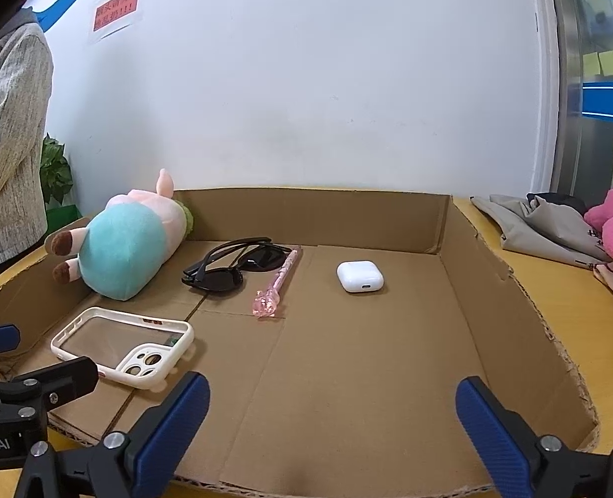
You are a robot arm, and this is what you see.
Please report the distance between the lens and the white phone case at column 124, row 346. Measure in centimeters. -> 22.8 cm.
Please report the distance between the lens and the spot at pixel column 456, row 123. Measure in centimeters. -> 72.6 cm.
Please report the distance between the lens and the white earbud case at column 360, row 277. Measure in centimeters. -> 30.0 cm.
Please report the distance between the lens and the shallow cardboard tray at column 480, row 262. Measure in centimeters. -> 23.6 cm.
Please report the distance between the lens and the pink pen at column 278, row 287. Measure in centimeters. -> 30.6 cm.
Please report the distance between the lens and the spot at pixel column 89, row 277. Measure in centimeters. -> 25.9 cm.
